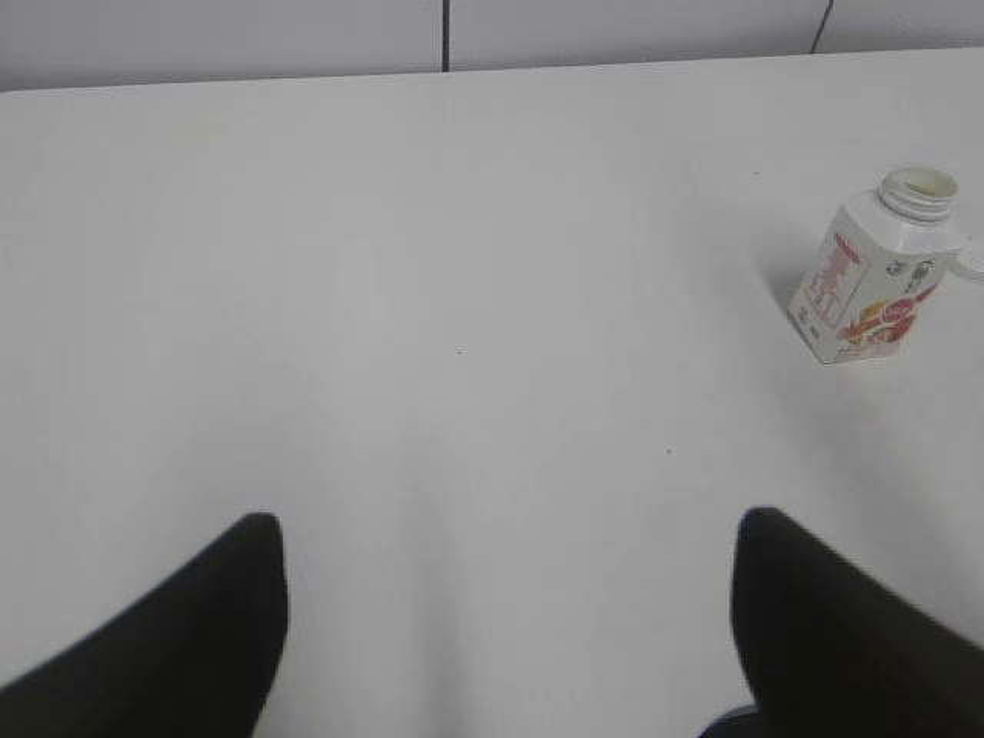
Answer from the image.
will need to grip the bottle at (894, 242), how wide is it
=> 2.5 in.
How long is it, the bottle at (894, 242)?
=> 4.5 in.
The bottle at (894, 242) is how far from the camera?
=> 15.1 in.
